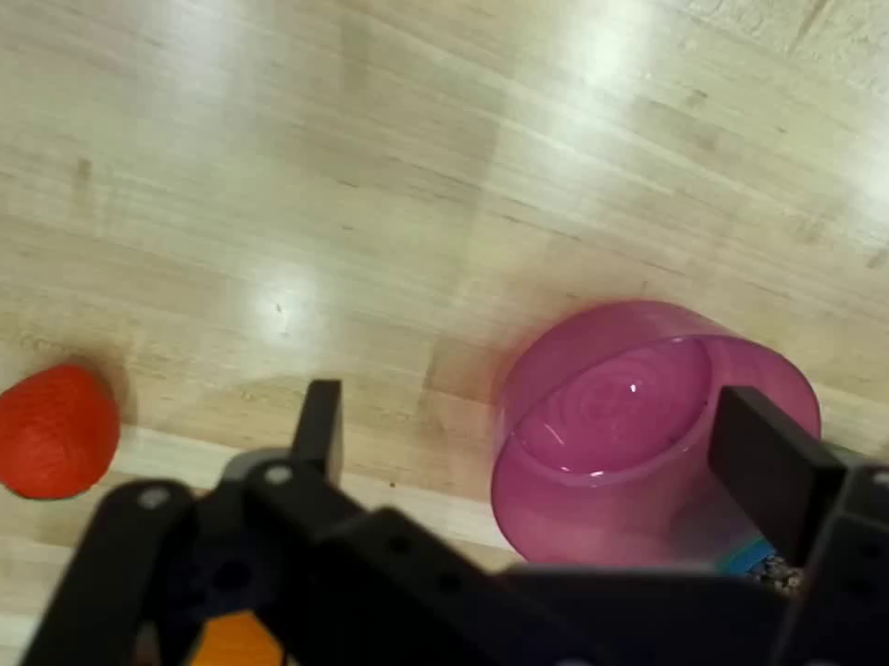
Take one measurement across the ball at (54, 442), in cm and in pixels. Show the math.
True size: about 4.4 cm
Edges: (23, 379), (80, 493)
Size in the image = sqrt((80 - 23)^2 + (493 - 379)^2) = 127 px
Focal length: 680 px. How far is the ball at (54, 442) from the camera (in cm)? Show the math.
Distance from the camera = focal length * true size / size in the image = 680 * 4.4 / 127 = 23.6 cm
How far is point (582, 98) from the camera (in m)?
0.218
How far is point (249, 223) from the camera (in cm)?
23.1
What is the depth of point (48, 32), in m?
0.195
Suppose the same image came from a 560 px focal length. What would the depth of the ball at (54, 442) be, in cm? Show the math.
Distance from the camera = focal length * true size / size in the image = 560 * 4.4 / 127 = 19.4 cm
